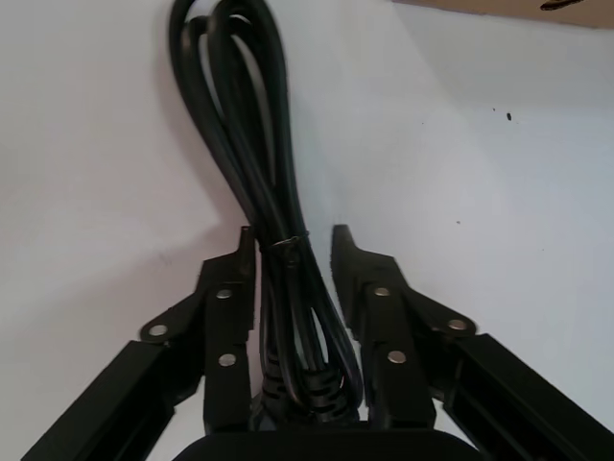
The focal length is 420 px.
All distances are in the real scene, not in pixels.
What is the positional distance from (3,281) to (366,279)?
115 mm

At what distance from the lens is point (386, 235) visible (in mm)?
202

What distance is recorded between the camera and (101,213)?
0.463ft

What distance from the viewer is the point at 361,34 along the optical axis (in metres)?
0.192

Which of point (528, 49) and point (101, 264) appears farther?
point (528, 49)

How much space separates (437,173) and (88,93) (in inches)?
6.38

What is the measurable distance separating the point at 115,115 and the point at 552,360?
0.276m

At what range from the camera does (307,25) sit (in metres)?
0.179

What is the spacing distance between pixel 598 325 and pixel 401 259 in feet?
0.559

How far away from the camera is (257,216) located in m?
0.138

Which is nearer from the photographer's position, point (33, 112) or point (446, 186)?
point (33, 112)

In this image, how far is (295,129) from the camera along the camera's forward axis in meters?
0.177

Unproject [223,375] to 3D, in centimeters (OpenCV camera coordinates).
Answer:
(-1.6, 2.8, 7.9)

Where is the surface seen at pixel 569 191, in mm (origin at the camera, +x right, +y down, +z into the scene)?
(159, -24, 269)

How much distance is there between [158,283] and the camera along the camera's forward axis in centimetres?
15.1

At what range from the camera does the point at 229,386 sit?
77 mm

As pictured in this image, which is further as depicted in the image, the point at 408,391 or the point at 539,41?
the point at 539,41
